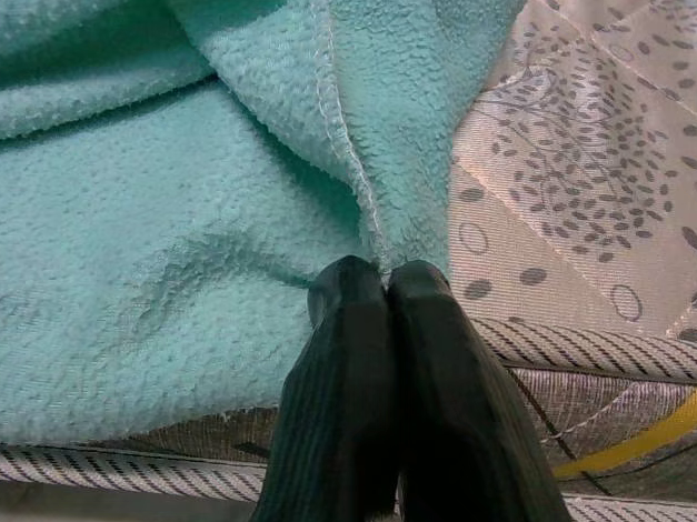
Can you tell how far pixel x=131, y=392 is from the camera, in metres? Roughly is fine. 0.09
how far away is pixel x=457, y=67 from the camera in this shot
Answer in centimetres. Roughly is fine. 14
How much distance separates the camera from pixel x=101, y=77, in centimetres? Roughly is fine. 11
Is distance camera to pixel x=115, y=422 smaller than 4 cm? Nope.
